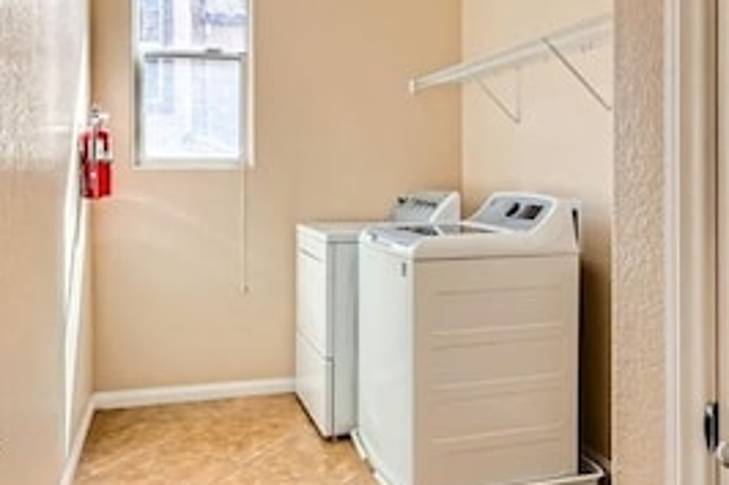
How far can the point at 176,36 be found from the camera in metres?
3.62

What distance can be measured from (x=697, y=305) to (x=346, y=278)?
2.36 metres

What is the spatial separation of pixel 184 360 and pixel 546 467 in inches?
76.8

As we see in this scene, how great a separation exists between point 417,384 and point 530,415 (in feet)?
1.55

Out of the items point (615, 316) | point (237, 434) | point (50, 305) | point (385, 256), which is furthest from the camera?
point (237, 434)

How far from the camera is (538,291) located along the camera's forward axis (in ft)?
8.59

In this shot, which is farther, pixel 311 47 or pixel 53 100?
pixel 311 47

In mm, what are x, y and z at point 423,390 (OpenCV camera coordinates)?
(212, 502, 2507)

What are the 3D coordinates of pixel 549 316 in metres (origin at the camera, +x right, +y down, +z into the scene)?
(0.70, 0.26, 2.64)

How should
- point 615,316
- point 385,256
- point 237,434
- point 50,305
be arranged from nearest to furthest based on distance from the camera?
point 615,316
point 50,305
point 385,256
point 237,434

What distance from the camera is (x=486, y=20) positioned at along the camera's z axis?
3.63 m

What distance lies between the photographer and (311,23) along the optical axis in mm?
3725

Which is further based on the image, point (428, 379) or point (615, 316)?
point (428, 379)

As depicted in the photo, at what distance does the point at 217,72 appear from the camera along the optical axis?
12.2ft

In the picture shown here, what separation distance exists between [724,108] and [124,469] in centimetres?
279

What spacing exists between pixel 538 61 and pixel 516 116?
35cm

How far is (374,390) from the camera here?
2895mm

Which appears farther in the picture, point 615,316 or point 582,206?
point 582,206

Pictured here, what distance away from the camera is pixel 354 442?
3.19m

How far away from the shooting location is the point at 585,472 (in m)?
2.80

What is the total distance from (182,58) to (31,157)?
1.85 meters

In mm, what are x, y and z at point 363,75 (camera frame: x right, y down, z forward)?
(-3, -960, 3829)

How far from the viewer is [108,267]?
362 centimetres
